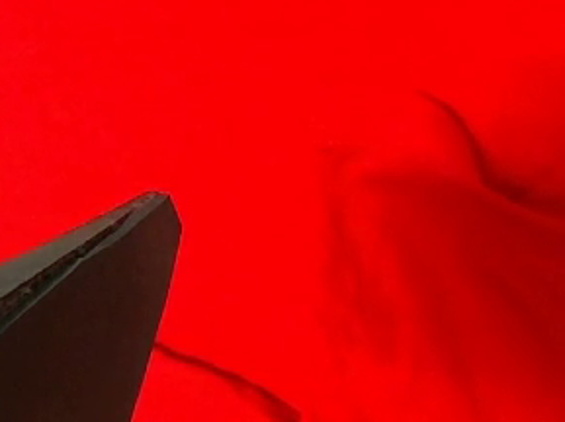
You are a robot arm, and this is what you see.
> Is it the surface at (137, 14) or the surface at (55, 323) that's closer to the camera?
the surface at (55, 323)
> Is it the surface at (65, 143) or the surface at (378, 311) that's closer to the camera?
the surface at (378, 311)
> Is it the surface at (370, 178) or the surface at (214, 335) that's closer to the camera?
the surface at (370, 178)
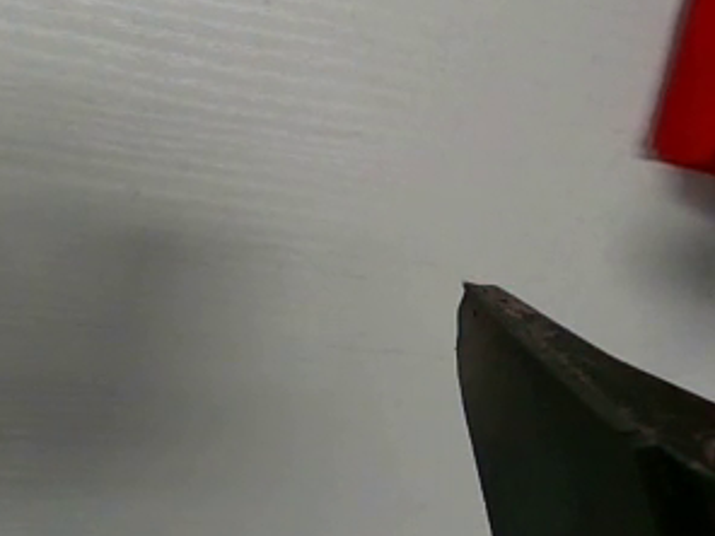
> Is it the surface at (407, 498) or the surface at (216, 327) that's closer to the camera?
the surface at (216, 327)
> Is it the surface at (1, 300) or the surface at (303, 450) that's closer to the camera?
the surface at (1, 300)
